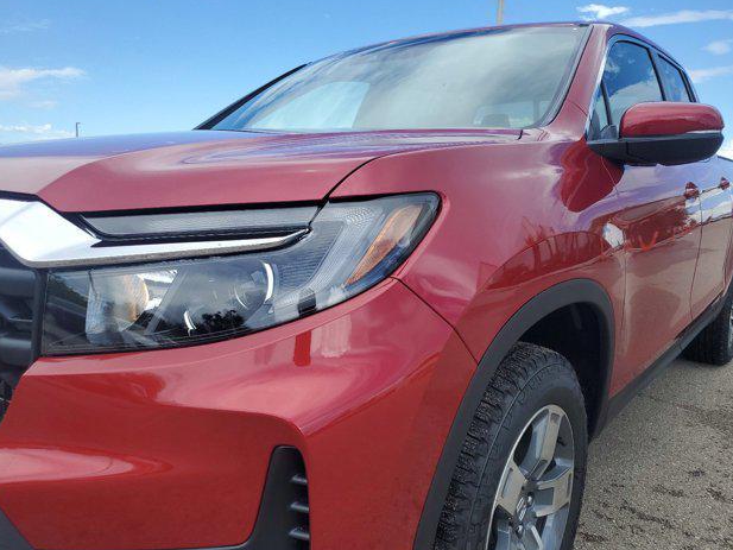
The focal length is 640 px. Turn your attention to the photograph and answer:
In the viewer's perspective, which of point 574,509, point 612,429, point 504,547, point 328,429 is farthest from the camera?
point 612,429

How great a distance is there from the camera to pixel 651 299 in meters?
2.22

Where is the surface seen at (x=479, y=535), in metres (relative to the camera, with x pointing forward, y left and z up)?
(1.33, -0.24, -0.54)

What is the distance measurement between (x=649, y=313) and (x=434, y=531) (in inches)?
53.1

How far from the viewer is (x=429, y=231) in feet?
3.88

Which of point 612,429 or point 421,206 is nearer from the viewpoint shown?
point 421,206

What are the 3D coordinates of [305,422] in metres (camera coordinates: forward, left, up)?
(1.01, 0.10, -0.23)

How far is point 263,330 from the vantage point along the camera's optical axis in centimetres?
106

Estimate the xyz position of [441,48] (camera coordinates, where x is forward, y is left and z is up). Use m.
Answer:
(2.43, -0.28, 0.86)

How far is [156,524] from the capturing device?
1.04 m

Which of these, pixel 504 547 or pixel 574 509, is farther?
pixel 574 509

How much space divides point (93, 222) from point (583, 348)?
1.41 metres

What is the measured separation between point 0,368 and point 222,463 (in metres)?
0.49

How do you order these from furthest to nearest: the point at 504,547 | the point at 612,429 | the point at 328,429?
the point at 612,429 → the point at 504,547 → the point at 328,429

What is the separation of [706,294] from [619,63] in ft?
4.28

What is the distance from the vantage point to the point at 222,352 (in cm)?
104

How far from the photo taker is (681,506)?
238 centimetres

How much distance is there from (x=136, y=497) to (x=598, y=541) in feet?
5.53

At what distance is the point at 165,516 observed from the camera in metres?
1.04

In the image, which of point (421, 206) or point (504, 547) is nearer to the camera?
point (421, 206)

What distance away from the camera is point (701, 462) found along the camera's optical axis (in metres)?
2.76

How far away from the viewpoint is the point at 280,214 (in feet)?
3.75

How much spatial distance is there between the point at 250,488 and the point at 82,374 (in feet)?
1.10
